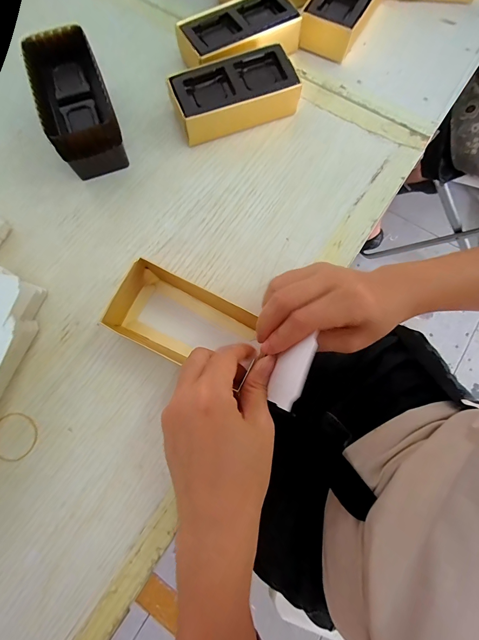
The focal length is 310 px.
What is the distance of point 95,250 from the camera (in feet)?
0.903

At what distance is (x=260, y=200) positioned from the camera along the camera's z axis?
0.285 meters

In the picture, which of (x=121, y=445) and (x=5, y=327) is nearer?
(x=5, y=327)

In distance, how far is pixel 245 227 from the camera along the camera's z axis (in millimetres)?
278

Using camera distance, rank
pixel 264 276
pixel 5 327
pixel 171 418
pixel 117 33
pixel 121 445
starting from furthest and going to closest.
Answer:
pixel 117 33 > pixel 264 276 > pixel 121 445 > pixel 5 327 > pixel 171 418

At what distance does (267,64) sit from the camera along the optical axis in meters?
0.290

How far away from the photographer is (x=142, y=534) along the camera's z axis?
0.213 meters

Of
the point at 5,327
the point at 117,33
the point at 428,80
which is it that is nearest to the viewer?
the point at 5,327

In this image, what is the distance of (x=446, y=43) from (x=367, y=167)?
0.647 feet

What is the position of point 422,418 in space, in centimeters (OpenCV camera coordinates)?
(20.2, 10.8, 33.7)

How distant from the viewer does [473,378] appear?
37.56 inches

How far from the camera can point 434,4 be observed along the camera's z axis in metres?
0.353

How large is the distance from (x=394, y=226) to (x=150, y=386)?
1.125 meters

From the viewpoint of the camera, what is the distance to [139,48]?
1.143ft

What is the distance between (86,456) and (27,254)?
0.182 m

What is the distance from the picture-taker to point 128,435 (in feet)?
0.755

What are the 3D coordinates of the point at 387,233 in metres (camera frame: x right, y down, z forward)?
(0.526, -0.309, 1.088)

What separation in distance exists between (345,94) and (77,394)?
38.4cm

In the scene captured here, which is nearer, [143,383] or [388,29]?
[143,383]

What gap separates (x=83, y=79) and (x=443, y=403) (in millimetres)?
498

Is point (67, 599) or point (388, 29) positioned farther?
point (388, 29)

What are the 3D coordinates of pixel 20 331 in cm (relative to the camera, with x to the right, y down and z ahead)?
(-17.2, 0.9, 24.0)

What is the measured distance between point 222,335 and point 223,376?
6.8 centimetres
